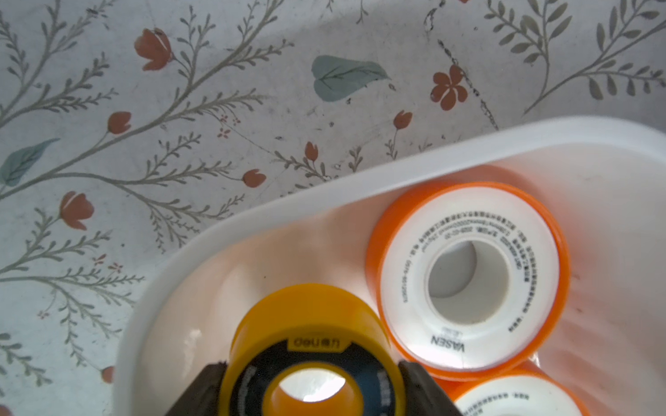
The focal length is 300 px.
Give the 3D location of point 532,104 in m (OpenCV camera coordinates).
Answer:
(0.083, -0.040, 0.129)

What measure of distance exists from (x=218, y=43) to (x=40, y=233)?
4.31 inches

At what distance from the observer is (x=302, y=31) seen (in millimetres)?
122

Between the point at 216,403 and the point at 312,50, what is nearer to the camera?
the point at 216,403

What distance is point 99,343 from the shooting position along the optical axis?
13.3 centimetres

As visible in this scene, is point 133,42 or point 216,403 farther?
point 133,42

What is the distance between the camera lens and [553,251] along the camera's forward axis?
11.2cm

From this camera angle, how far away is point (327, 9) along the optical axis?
0.122m

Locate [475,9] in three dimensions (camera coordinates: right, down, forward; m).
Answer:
(0.057, -0.075, 0.124)

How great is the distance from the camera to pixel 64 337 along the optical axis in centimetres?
13.2

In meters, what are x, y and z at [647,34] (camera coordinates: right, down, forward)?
(0.127, -0.066, 0.128)

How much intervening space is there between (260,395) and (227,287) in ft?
0.204

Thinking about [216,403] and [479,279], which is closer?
[216,403]

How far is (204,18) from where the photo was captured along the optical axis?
120 millimetres

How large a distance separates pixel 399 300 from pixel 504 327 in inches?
1.59

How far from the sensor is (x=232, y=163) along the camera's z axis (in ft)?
0.414

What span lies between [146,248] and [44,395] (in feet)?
0.277

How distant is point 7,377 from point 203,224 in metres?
0.116

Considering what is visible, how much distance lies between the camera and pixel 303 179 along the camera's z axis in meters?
0.128

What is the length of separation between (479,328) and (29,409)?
0.668ft

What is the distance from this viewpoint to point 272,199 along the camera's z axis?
0.128 m

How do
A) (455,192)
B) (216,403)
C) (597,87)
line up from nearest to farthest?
(216,403) < (455,192) < (597,87)

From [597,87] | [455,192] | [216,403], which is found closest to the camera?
[216,403]
